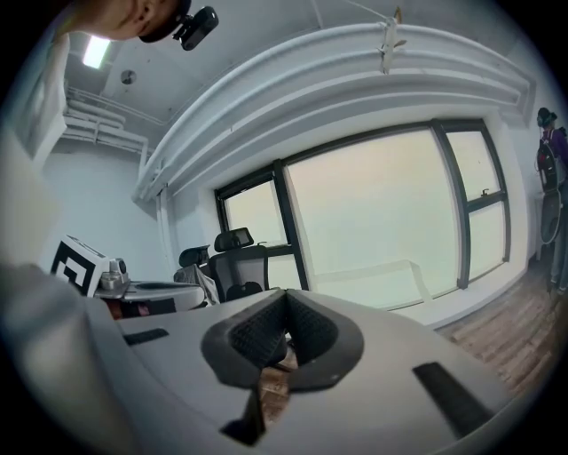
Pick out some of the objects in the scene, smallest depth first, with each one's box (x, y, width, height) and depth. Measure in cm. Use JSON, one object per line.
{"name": "gray cloth", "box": [174, 265, 46, 40], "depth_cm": 98.5}
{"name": "black mesh office chair", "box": [209, 228, 80, 143], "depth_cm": 106.3}

